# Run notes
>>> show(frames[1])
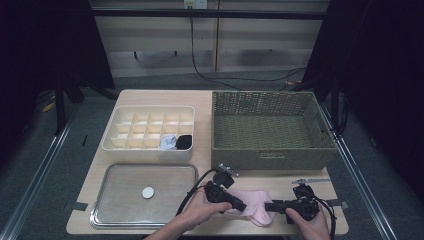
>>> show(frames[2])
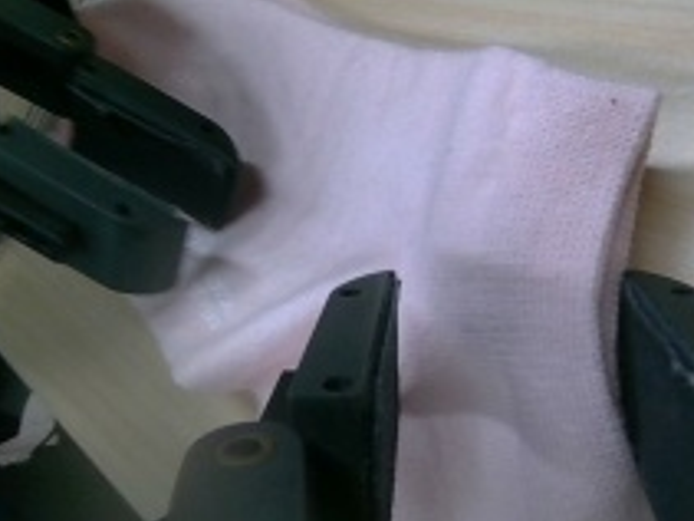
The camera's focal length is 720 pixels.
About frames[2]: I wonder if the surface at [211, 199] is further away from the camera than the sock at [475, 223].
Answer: Yes
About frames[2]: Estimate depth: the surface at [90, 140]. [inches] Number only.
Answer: 6.8
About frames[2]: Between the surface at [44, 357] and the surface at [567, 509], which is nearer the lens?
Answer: surface at [567, 509]
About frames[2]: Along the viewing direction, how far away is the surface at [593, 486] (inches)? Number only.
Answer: 3.4
